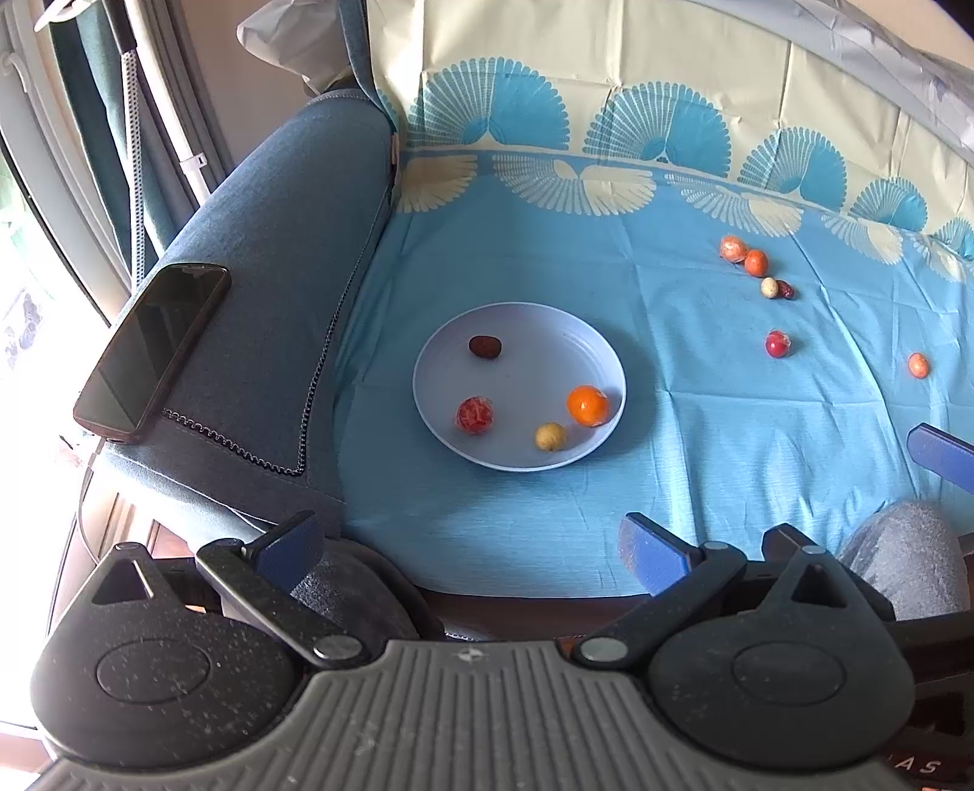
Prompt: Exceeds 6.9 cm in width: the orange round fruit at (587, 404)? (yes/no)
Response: No.

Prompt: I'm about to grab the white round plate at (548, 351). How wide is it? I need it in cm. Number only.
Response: 19.9

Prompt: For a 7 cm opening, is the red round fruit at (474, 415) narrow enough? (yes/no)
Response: Yes.

